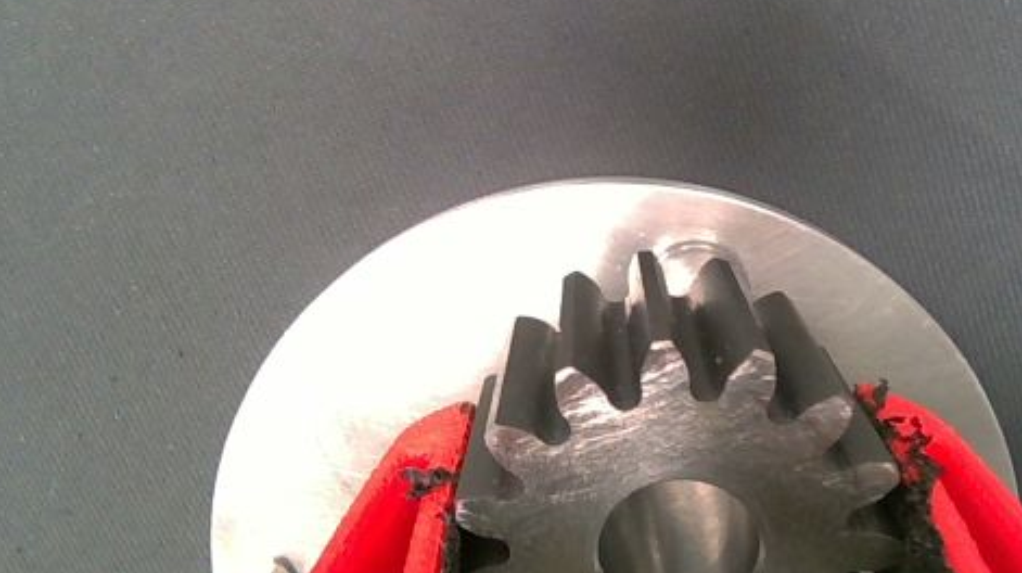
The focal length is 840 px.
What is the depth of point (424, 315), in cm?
13.2
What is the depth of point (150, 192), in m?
0.13
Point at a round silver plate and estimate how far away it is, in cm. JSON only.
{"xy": [402, 339], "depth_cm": 13.2}
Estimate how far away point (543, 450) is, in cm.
7.3
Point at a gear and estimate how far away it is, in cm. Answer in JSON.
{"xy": [688, 480], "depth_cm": 7.3}
